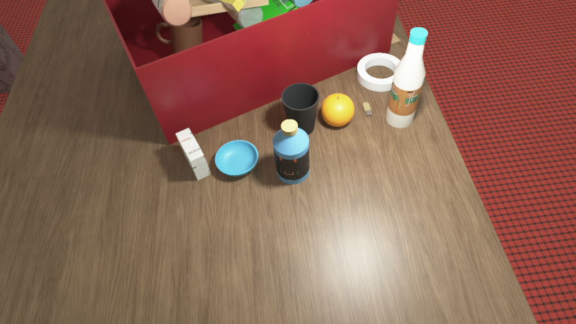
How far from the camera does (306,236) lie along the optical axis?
0.782m

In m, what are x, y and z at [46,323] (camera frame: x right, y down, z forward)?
(-0.416, 0.278, 0.715)

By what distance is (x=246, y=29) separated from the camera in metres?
0.809

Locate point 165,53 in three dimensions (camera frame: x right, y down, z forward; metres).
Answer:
(-0.330, -0.292, 1.119)

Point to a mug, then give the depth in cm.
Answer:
[182, 35], 99.8 cm

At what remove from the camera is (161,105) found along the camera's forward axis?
84.2cm

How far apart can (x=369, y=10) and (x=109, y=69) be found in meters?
0.685

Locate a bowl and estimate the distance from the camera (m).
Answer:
(236,158), 0.895 m

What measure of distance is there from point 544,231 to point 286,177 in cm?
127.1

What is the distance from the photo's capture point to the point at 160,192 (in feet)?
2.821

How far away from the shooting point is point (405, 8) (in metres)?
2.477

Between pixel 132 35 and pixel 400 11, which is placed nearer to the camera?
pixel 132 35

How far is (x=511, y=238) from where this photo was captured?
1.588 metres

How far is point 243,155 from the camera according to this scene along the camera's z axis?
0.898m

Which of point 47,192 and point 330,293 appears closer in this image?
point 330,293

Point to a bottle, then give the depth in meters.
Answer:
[291,153], 0.770 meters

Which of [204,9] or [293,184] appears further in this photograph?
[204,9]

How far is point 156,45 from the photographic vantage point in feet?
3.749

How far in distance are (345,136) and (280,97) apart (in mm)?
192

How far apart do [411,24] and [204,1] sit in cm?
171.0
